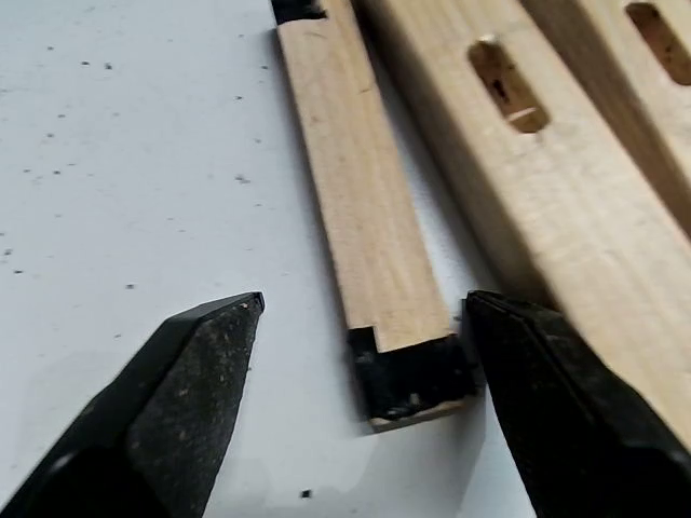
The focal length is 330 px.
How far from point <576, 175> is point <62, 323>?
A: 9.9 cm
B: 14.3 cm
B

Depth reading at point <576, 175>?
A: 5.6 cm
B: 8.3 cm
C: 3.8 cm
B

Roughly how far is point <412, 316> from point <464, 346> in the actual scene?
1.8 cm

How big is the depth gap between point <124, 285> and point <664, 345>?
2.0 cm

